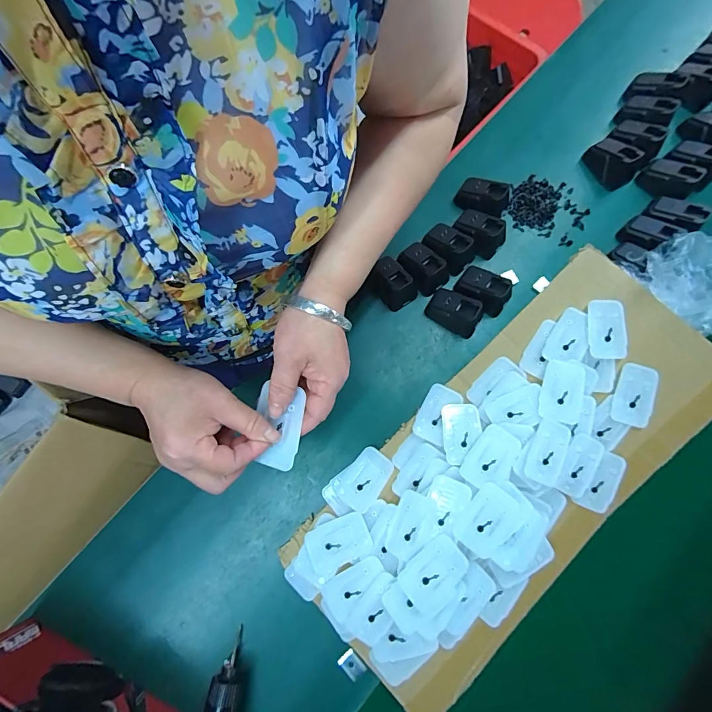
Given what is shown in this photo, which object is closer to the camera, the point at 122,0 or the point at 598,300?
the point at 122,0

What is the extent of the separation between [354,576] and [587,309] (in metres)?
0.403

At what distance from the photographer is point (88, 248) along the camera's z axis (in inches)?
7.17

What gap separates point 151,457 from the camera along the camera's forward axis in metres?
0.510

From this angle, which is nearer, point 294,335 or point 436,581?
point 294,335

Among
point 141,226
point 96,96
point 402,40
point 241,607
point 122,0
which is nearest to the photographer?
point 122,0

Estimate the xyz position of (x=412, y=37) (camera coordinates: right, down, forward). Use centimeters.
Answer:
(3.3, -18.8, 21.8)

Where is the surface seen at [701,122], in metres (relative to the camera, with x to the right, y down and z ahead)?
(0.473, -0.320, 0.509)

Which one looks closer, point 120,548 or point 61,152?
point 61,152

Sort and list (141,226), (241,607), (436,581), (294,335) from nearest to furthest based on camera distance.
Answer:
1. (141,226)
2. (294,335)
3. (436,581)
4. (241,607)

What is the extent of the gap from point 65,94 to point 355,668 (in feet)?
1.718

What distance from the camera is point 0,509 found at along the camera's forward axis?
0.399 m

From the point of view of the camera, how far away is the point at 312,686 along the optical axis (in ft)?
1.304

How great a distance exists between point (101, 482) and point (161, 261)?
40.4 cm

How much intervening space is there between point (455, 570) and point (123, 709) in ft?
1.209

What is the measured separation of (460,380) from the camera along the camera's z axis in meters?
0.467

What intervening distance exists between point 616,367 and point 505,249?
7.95 inches

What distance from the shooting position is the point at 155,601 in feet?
1.413

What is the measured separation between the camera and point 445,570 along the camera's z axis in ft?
1.240

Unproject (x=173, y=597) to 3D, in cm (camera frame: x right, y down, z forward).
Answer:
(-21.2, 27.9, 43.0)

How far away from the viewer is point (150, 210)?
7.47 inches

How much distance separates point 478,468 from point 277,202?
341 millimetres

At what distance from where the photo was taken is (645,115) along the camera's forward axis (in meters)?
0.513
